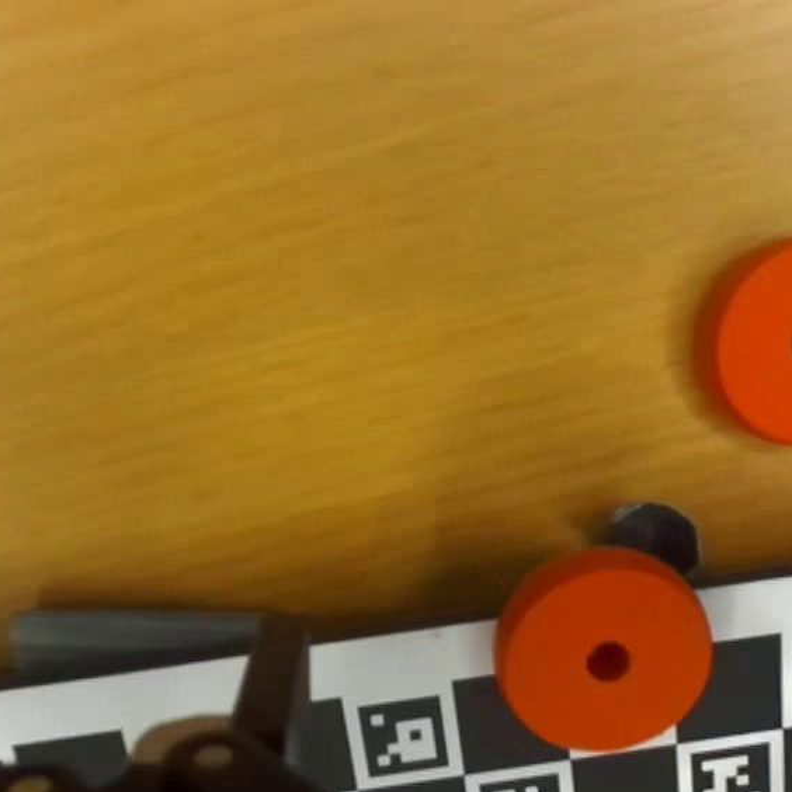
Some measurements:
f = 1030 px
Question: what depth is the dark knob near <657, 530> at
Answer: about 19.0cm

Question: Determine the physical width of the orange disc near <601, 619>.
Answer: about 3.7cm

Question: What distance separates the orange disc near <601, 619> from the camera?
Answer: about 17.2cm

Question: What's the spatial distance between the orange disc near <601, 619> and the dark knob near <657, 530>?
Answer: about 2.7cm

